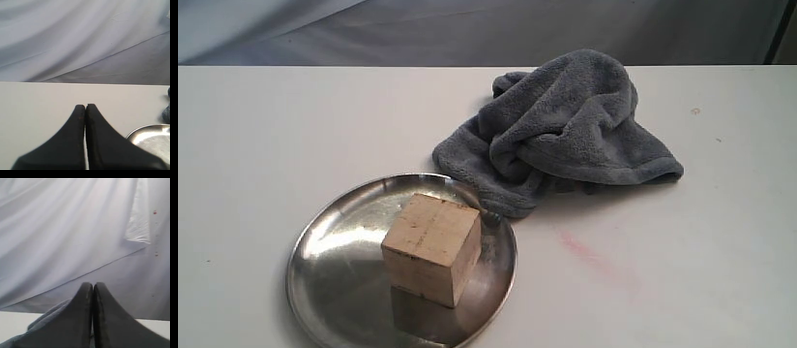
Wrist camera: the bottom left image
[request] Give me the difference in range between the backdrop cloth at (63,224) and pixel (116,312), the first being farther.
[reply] 1.12 m
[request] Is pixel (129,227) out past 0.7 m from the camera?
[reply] Yes
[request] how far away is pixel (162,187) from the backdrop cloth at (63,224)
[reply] 0.61 m
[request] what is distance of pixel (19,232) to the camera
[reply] 1.26 m
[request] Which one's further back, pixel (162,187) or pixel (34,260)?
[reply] Pixel (34,260)
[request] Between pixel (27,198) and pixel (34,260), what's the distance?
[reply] 0.38 m
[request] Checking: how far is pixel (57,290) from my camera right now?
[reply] 1.32 m
